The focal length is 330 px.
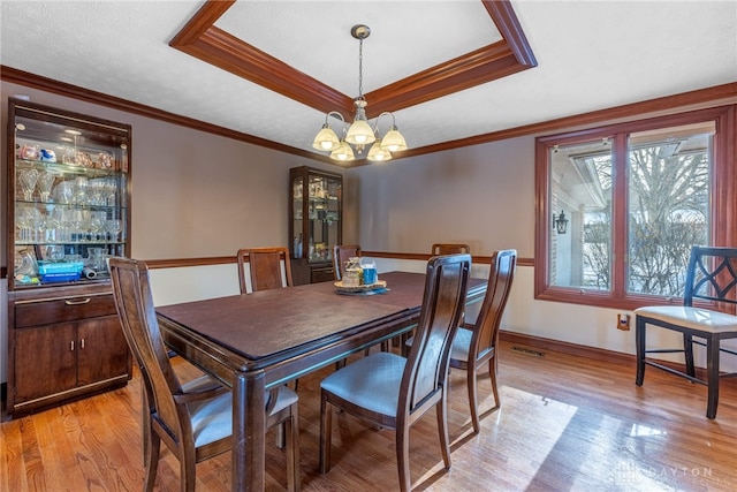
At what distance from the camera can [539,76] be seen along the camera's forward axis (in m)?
2.30

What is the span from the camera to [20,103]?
6.69 ft

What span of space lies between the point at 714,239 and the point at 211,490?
3792 millimetres

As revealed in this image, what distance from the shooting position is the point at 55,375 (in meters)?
2.13

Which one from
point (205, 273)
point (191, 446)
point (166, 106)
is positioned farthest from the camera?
point (205, 273)

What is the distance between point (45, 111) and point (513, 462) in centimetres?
348

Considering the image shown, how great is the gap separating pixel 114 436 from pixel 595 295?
12.6 ft

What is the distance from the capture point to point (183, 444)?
3.68 feet

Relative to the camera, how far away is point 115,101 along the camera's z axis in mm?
2641

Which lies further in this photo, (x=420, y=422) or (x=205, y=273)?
(x=205, y=273)

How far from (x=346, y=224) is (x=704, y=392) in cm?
402

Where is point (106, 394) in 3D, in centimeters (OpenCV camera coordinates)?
(-188, 107, 233)

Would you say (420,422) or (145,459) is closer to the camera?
(145,459)

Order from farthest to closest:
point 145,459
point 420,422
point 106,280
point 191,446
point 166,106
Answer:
1. point 166,106
2. point 106,280
3. point 420,422
4. point 145,459
5. point 191,446

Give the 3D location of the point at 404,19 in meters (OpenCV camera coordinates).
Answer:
(0.20, -1.25, 1.80)

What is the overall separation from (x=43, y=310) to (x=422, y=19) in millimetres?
2918

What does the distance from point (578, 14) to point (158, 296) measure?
3659 millimetres

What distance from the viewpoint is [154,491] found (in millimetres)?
1471

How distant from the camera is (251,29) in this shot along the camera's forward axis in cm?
188

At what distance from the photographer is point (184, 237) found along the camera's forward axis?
3178mm

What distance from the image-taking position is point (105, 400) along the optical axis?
2252 mm

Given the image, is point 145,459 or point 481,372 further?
point 481,372

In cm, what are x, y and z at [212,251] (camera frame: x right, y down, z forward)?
(-163, 6, 341)
